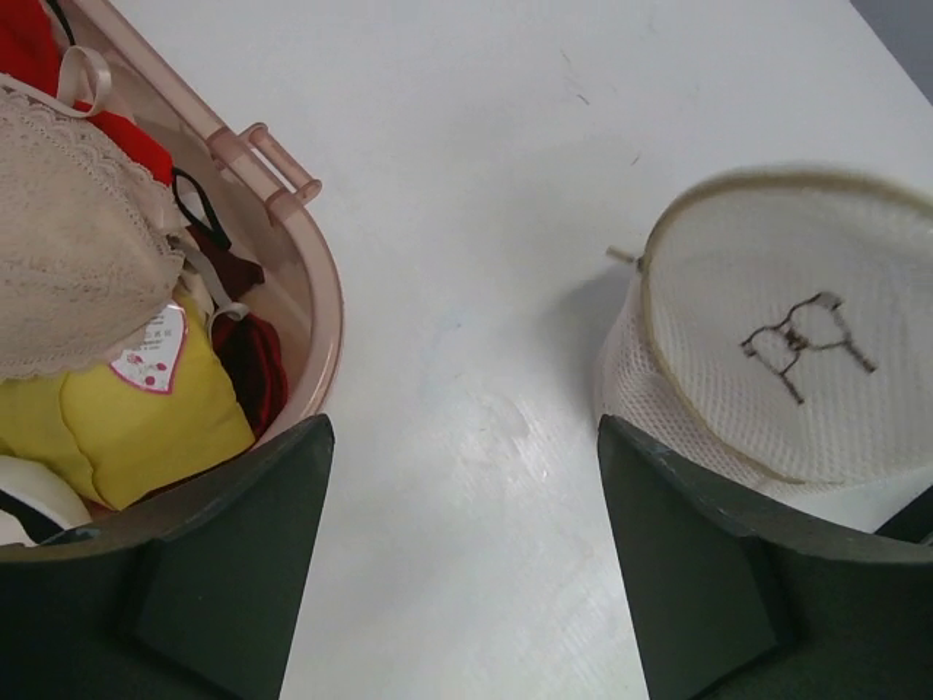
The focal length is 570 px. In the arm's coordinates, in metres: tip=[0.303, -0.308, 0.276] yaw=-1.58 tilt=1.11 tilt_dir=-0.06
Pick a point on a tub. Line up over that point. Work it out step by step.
Tub: at (324, 292)
Where the gripper would land: (429, 465)
Gap right in the picture: about -0.055 m
Gap up in the picture: about 0.071 m
Picture right, in the arm's axes = (cos(yaw), sin(yaw)) = (cos(-1.58), sin(-1.58)) = (-0.009, -1.000)
Picture up, in the arm's axes = (-sin(yaw), cos(yaw)) = (1.000, -0.009)
Move = gap right * picture right + gap up * picture up = -0.055 * (-0.009, -1.000) + 0.071 * (1.000, -0.009) = (0.071, 0.054) m
New position = tip + move = (0.303, -0.308) + (0.071, 0.054) = (0.374, -0.254) m
Distance to move = sqrt(0.071^2 + 0.054^2) = 0.089 m
Already lined up (within 0.02 m)? 0.089 >= 0.02, so no
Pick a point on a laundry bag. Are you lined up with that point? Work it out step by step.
Laundry bag: at (773, 292)
Where the gripper would land: (429, 465)
Gap right in the picture: about 0.139 m
Gap up in the picture: about 0.067 m
Picture right, in the arm's axes = (cos(yaw), sin(yaw)) = (cos(-1.58), sin(-1.58)) = (-0.009, -1.000)
Picture up, in the arm's axes = (-sin(yaw), cos(yaw)) = (1.000, -0.009)
Move = gap right * picture right + gap up * picture up = 0.139 * (-0.009, -1.000) + 0.067 * (1.000, -0.009) = (0.066, -0.140) m
New position = tip + move = (0.303, -0.308) + (0.066, -0.140) = (0.369, -0.448) m
Distance to move = sqrt(0.066^2 + (-0.140)^2) = 0.155 m
Lined up (within 0.02 m)? 0.155 >= 0.02, so no
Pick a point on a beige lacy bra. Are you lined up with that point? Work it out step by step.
Beige lacy bra: at (59, 248)
Where the gripper would land: (429, 465)
Gap right in the picture: about -0.175 m
Gap up in the picture: about 0.088 m
Picture right, in the arm's axes = (cos(yaw), sin(yaw)) = (cos(-1.58), sin(-1.58)) = (-0.009, -1.000)
Picture up, in the arm's axes = (-sin(yaw), cos(yaw)) = (1.000, -0.009)
Move = gap right * picture right + gap up * picture up = -0.175 * (-0.009, -1.000) + 0.088 * (1.000, -0.009) = (0.090, 0.174) m
New position = tip + move = (0.303, -0.308) + (0.090, 0.174) = (0.393, -0.134) m
Distance to move = sqrt(0.090^2 + 0.174^2) = 0.196 m
Lined up (within 0.02 m)? 0.196 >= 0.02, so no
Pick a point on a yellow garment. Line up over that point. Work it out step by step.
Yellow garment: at (102, 423)
Where the gripper would land: (429, 465)
Gap right in the picture: about -0.176 m
Gap up in the picture: about 0.016 m
Picture right, in the arm's axes = (cos(yaw), sin(yaw)) = (cos(-1.58), sin(-1.58)) = (-0.009, -1.000)
Picture up, in the arm's axes = (-sin(yaw), cos(yaw)) = (1.000, -0.009)
Move = gap right * picture right + gap up * picture up = -0.176 * (-0.009, -1.000) + 0.016 * (1.000, -0.009) = (0.018, 0.176) m
New position = tip + move = (0.303, -0.308) + (0.018, 0.176) = (0.321, -0.132) m
Distance to move = sqrt(0.018^2 + 0.176^2) = 0.177 m
Already lined up (within 0.02 m)? 0.177 >= 0.02, so no
